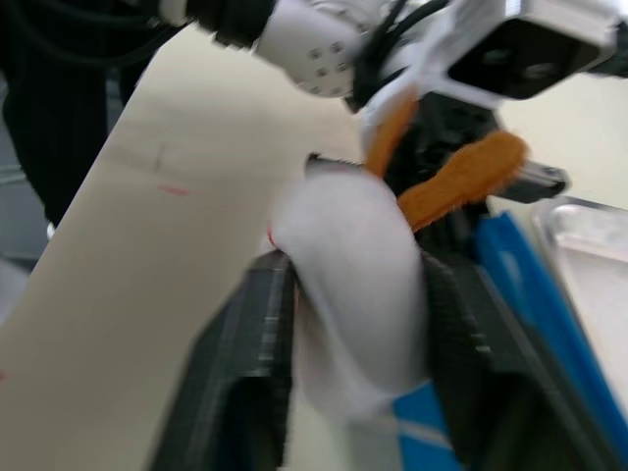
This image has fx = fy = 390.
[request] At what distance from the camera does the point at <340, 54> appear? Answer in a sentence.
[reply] The point at <340, 54> sits 21.3 cm from the camera.
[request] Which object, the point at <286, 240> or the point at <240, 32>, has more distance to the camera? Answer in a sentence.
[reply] Of the point at <286, 240> and the point at <240, 32>, the one sitting further away is the point at <240, 32>.
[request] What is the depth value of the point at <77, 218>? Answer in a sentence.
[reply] The point at <77, 218> is at a depth of 19.1 cm.
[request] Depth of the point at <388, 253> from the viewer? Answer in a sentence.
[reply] From the lens, the point at <388, 253> is about 7.8 cm away.
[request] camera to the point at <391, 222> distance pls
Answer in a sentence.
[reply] From the lens, the point at <391, 222> is about 8.5 cm away.
